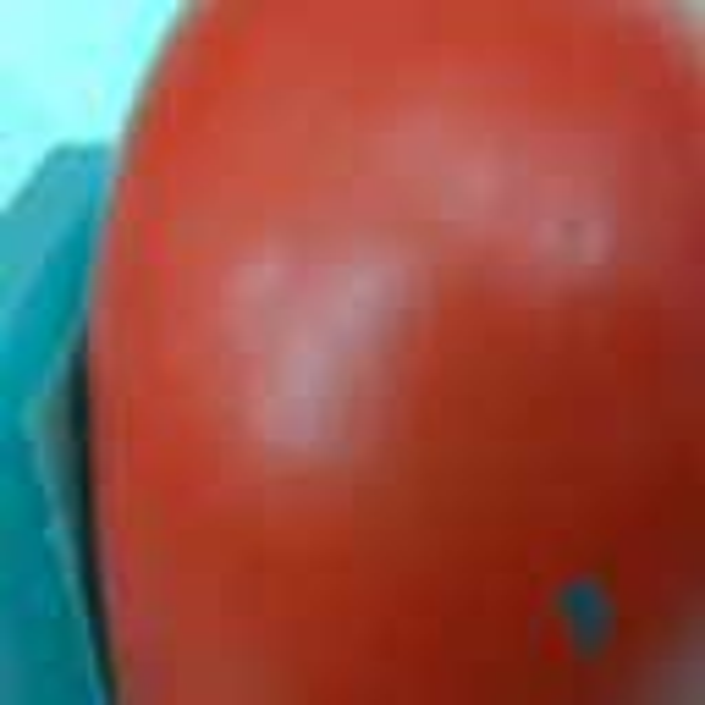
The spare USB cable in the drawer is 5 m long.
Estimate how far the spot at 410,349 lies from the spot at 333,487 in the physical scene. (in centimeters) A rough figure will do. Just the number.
1

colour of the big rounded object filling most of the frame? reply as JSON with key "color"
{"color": "red"}

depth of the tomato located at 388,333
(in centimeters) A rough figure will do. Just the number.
5

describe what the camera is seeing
A blurry close-up of a shiny, smooth red object that looks like a tomato, with teal and grey shapes behind it on the left.

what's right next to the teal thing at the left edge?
a big red tomato-like object

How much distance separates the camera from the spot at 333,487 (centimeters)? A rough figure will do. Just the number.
5

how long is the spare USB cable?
5 m

